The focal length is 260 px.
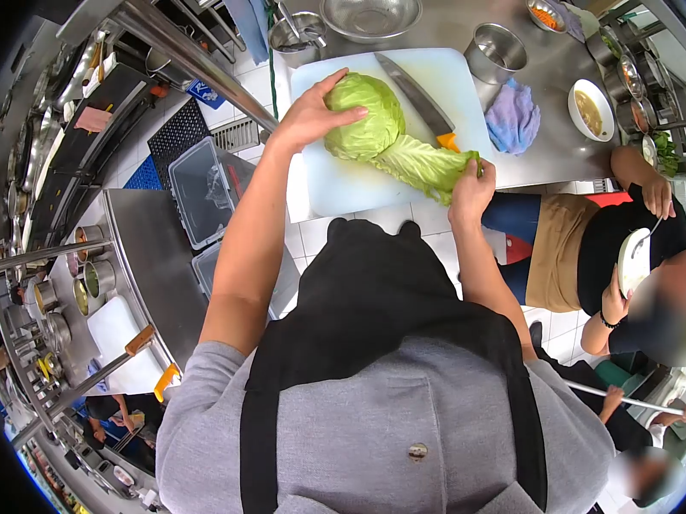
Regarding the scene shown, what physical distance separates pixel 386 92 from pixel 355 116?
0.255ft

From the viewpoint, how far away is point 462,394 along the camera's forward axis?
16.3 cm

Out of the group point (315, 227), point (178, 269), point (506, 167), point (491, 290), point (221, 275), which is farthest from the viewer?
point (315, 227)

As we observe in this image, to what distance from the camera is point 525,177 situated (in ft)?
1.604

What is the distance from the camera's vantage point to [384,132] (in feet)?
1.217

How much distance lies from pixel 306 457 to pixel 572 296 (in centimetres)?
97.5

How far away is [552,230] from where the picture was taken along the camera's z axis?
64.2 cm

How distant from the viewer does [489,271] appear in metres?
0.352

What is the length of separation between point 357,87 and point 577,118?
0.556 m

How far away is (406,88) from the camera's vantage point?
44.6cm

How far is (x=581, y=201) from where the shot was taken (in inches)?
23.15

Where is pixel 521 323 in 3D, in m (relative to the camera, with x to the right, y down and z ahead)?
(0.270, 0.106, 0.329)

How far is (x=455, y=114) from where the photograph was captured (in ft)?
1.449

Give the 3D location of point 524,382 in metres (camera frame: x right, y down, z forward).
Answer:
(0.149, 0.109, 0.164)

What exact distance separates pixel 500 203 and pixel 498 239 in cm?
79.5

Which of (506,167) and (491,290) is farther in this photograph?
(506,167)

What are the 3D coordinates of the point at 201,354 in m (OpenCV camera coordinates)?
(-0.147, 0.100, 0.229)

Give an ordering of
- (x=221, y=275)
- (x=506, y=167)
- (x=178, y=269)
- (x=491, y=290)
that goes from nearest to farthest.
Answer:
1. (x=221, y=275)
2. (x=491, y=290)
3. (x=506, y=167)
4. (x=178, y=269)

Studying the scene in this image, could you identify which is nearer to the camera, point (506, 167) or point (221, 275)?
point (221, 275)

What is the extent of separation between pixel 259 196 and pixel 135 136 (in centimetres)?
205.5

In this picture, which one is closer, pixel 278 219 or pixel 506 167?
pixel 278 219

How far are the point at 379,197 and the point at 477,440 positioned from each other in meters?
0.442

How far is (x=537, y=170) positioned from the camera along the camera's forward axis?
487 millimetres
